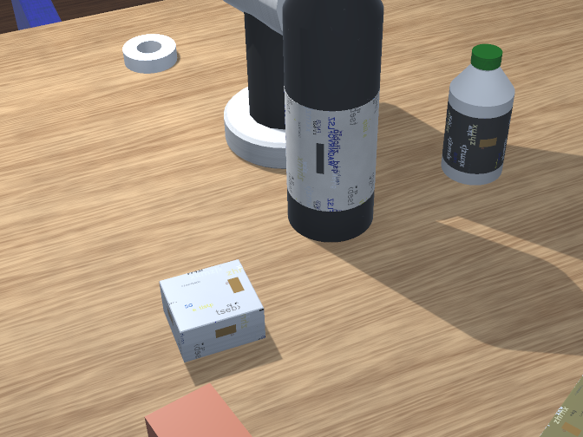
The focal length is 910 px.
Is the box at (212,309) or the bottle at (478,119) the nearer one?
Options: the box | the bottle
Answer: the box
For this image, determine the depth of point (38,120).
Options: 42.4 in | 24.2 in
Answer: 42.4 in
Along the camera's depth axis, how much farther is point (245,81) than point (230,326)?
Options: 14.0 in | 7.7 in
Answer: 14.0 in
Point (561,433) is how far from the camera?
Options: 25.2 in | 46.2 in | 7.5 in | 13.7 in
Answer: 25.2 in
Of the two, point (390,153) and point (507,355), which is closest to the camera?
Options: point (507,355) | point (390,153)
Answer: point (507,355)
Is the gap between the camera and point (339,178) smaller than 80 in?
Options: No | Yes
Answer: Yes
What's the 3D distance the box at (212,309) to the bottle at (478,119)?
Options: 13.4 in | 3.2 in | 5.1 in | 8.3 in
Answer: 13.4 in
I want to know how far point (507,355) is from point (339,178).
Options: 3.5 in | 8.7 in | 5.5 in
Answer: 8.7 in
